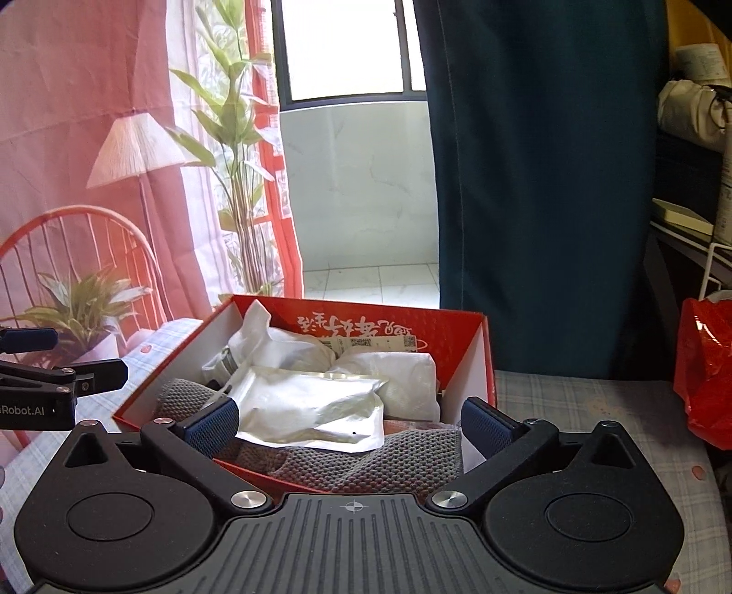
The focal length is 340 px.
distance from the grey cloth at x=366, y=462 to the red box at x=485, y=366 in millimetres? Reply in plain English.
Estimated: 133 mm.

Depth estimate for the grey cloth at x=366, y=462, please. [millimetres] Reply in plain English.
The camera is 213 mm from the grey cloth at x=366, y=462.

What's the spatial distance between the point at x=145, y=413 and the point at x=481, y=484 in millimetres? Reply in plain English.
Roughly 308 mm in a straight line.

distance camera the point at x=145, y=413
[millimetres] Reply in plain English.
Looks like 270 mm.

